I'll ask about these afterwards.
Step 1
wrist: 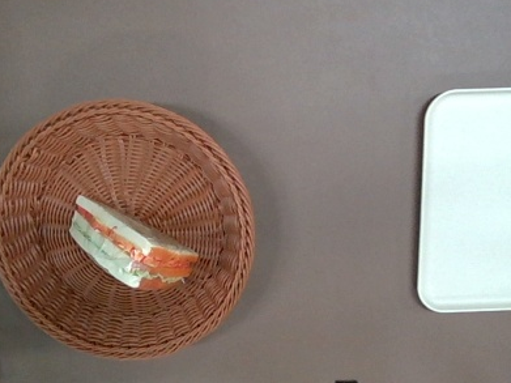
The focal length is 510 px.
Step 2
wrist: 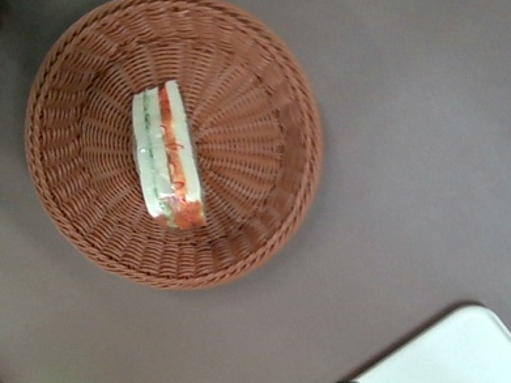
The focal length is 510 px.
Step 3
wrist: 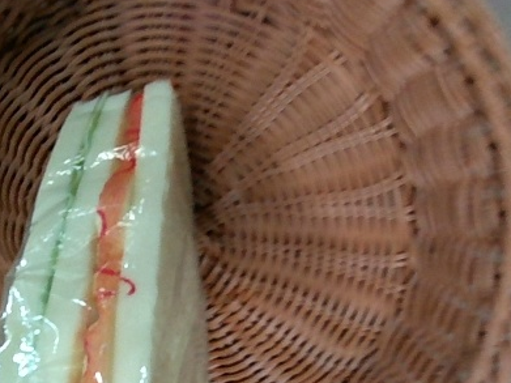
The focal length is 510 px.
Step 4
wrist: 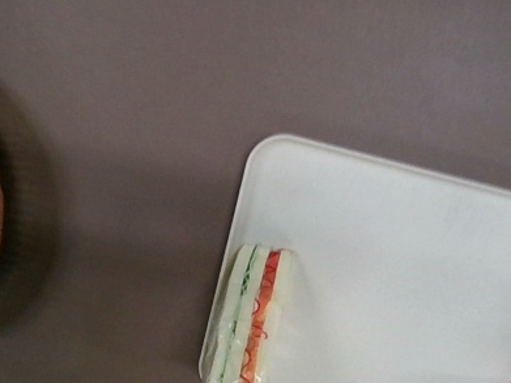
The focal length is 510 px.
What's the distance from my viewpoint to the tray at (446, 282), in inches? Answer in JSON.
{"value_in": 18.0}
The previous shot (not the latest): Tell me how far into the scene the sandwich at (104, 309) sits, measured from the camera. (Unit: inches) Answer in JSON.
{"value_in": 5.7}
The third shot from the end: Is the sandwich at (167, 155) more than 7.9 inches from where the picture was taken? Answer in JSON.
{"value": true}
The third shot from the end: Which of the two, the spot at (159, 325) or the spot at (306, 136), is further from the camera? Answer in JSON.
{"value": "spot at (159, 325)"}
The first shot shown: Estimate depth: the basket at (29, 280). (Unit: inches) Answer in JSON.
{"value_in": 22.6}
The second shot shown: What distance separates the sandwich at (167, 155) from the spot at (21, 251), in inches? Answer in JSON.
{"value_in": 10.4}
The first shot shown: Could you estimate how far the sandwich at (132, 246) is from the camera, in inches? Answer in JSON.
{"value_in": 19.3}
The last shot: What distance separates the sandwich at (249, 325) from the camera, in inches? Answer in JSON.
{"value_in": 16.7}
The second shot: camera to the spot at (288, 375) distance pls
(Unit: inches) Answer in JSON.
{"value_in": 24.0}
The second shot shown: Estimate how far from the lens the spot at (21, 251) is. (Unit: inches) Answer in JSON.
{"value_in": 23.5}
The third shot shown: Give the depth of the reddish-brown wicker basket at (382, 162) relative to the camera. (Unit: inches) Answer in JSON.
{"value_in": 8.5}
